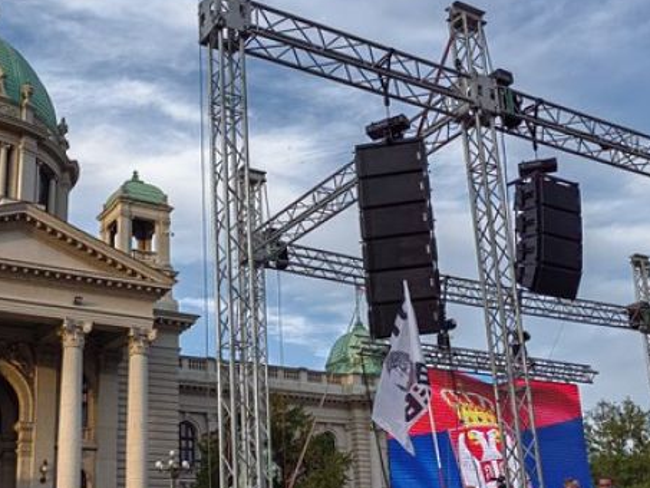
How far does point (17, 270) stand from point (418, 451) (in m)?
16.8

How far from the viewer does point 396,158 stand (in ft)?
50.5

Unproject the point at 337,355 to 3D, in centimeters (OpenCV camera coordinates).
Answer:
(88, 770, 6384)

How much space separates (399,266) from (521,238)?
3.45 m

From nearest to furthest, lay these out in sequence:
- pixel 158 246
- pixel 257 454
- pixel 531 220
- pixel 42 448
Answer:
pixel 257 454 → pixel 531 220 → pixel 42 448 → pixel 158 246

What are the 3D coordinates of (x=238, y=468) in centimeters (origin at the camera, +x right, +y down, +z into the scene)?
(-128, 335, 1364)

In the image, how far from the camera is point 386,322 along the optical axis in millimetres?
14510

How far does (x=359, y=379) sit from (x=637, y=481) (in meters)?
15.8

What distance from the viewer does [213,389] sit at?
45708mm

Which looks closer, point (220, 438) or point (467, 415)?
point (220, 438)

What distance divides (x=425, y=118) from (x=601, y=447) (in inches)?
1392

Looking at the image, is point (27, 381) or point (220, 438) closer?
point (220, 438)

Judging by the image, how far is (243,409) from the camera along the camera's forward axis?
14067 millimetres

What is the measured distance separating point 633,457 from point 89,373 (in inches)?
1066

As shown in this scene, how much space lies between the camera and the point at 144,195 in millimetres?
43211

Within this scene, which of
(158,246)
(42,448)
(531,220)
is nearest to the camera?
(531,220)

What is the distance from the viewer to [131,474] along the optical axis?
32617mm

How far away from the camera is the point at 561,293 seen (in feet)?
56.9

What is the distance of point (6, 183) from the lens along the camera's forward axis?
137 feet

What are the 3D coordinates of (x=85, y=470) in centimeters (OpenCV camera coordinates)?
(-926, 874, 3499)

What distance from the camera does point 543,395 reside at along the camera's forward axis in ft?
122

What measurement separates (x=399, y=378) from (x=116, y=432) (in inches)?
1034

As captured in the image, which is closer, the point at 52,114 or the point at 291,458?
the point at 291,458
